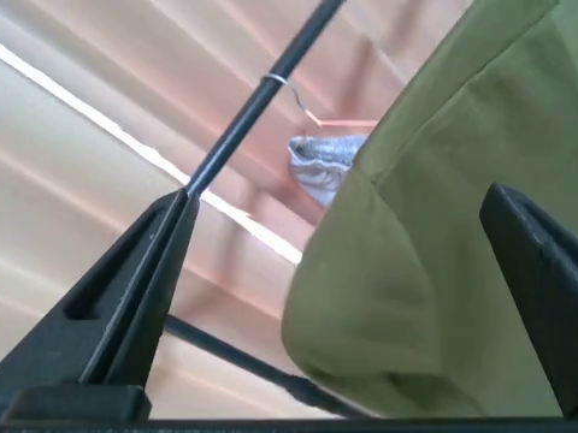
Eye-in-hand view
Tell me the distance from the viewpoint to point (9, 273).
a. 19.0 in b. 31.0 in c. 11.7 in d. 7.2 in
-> a. 19.0 in
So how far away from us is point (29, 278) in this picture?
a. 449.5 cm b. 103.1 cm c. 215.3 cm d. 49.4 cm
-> d. 49.4 cm
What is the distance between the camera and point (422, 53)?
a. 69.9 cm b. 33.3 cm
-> a. 69.9 cm
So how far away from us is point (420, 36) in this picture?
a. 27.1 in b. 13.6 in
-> a. 27.1 in
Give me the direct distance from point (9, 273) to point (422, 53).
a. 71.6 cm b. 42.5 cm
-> a. 71.6 cm
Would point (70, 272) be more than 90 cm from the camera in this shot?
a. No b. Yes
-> a. No
